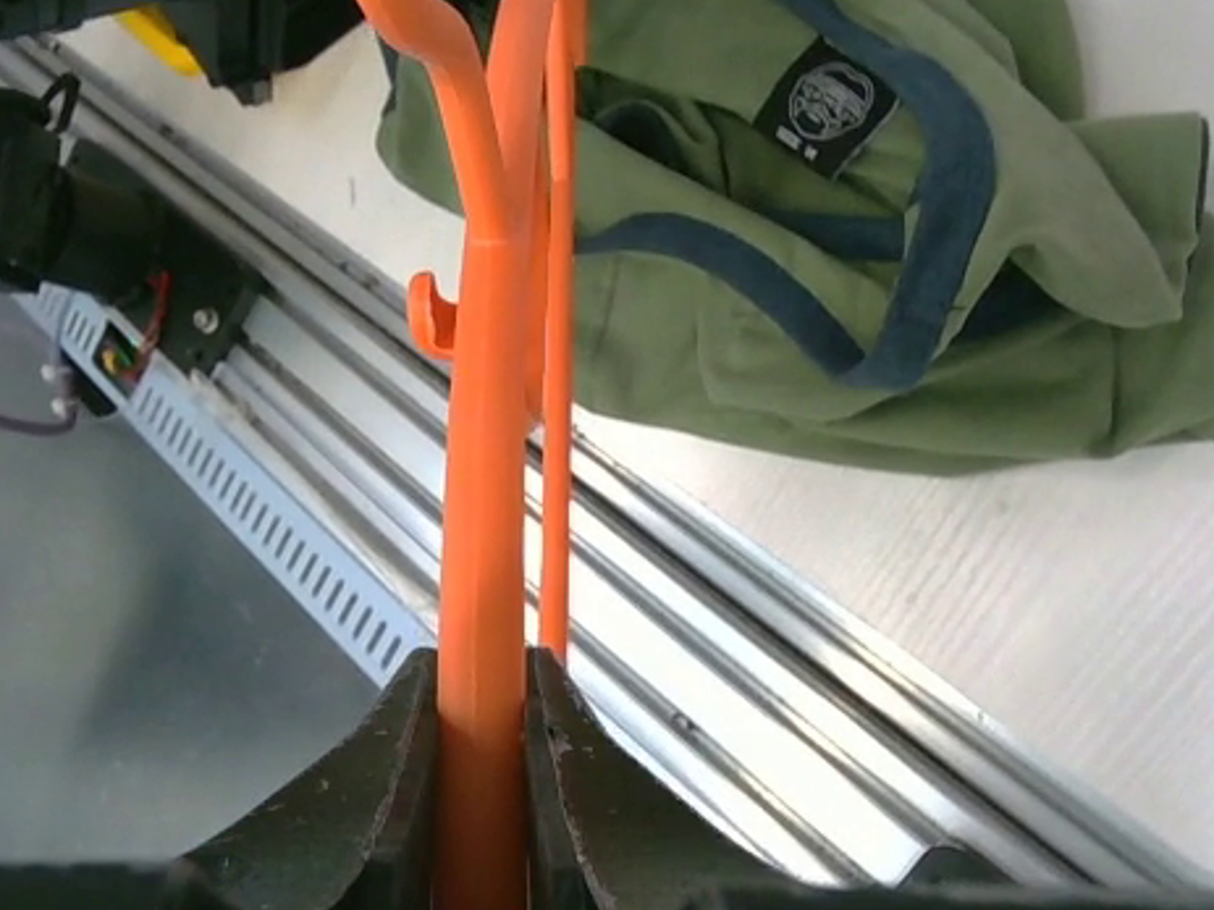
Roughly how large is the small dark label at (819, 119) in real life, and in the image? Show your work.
Actual size: about 3.1 cm
Edge pixels: (796, 153), (857, 67)
Size in pixels = sqrt((857 - 796)^2 + (153 - 67)^2) = 105 px
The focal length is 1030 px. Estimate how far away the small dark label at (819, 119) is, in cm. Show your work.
Depth = focal length * actual size / size in pixels = 1030 * 3.1 / 105 = 30.4 cm
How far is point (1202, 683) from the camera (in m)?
0.306
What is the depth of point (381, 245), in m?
0.500
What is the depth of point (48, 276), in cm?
54.0
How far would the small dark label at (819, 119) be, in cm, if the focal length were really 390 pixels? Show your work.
Depth = focal length * actual size / size in pixels = 390 * 3.1 / 105 = 11.5 cm
